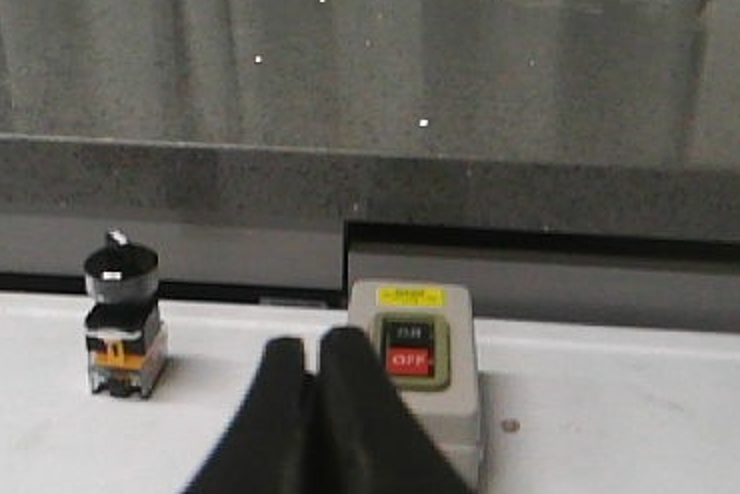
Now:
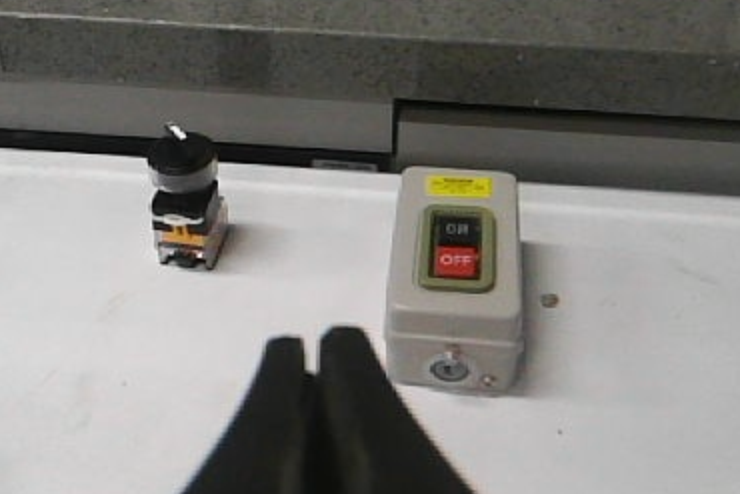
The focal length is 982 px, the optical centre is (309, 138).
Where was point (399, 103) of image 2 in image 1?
[349, 229]
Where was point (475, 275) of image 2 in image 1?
[429, 373]
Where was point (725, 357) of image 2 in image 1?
[703, 477]
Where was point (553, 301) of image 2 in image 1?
[513, 426]
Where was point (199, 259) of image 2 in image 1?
[133, 386]
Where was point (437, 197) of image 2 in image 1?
[388, 305]
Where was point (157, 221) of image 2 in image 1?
[90, 337]
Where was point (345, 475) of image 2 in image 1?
on the gripper
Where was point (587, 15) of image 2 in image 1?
[533, 140]
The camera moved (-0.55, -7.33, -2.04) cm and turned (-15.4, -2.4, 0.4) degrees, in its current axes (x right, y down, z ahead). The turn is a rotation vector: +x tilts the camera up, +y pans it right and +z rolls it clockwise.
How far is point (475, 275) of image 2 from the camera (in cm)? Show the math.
Same point in image 1: (429, 373)
Lens distortion: small
Corrected for the turn = (429, 373) rotated by (15.4, 2.4, -0.4) degrees = (468, 104)
Disparity in y = 104 - 275 = -171 px
Pixels from centre = 104 - 138 = -34 px
Depth = (focal length × move down - pixels from centre × move ahead) / disparity = (982 × (-7.33) - (-34) × (-2.04)) / (-171) = (-7198.06 - 69.36) / (-171) = -7267.42 / (-171) = 42.5 cm
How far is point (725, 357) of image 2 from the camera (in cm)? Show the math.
Same point in image 1: (703, 477)
Lens distortion: small
Corrected for the turn = (703, 477) rotated by (15.4, 2.4, -0.4) degrees = (731, 201)
Disparity in y = 201 - 357 = -156 px
Pixels from centre = 201 - 138 = 63 px
Depth = (focal length × move down - pixels from centre × move ahead) / disparity = (982 × (-7.33) - 63 × (-2.04)) / (-156) = (-7198.06 - (-128.52)) / (-156) = -7069.54 / (-156) = 45.3 cm
